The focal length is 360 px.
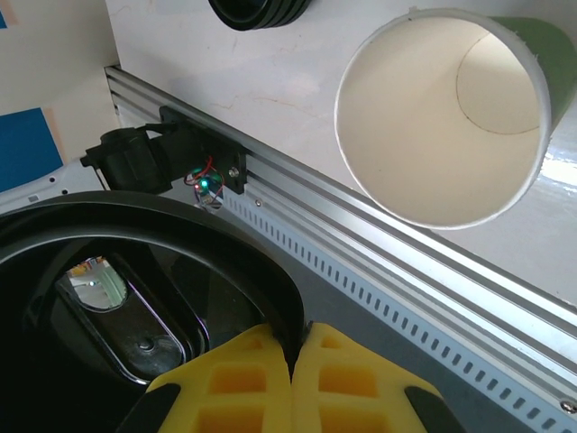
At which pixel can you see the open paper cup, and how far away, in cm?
(437, 113), 21.4 cm

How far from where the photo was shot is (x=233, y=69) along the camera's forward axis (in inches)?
15.13

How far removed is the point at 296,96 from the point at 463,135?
166mm

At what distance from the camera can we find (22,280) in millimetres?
83

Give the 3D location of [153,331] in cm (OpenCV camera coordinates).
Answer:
(-3.9, 3.4, 10.4)

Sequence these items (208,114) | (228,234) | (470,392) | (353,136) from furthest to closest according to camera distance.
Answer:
(208,114) > (470,392) > (353,136) > (228,234)

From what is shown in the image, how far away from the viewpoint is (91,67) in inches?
25.15

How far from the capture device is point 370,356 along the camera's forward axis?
0.074m

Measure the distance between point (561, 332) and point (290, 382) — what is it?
26.8 cm

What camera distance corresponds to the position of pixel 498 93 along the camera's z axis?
0.210 m

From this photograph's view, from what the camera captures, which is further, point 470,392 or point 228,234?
point 470,392

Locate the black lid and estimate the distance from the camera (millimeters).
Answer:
(180, 236), 70 millimeters

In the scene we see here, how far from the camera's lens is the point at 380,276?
1.162 feet

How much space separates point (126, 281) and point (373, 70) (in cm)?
13.5

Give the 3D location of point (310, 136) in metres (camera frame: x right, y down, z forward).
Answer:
(0.023, -0.077, 0.343)

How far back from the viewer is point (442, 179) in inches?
7.14

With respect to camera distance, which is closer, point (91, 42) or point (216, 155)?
point (216, 155)

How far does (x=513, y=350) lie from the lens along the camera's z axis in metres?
0.279

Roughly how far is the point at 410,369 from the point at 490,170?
0.910ft
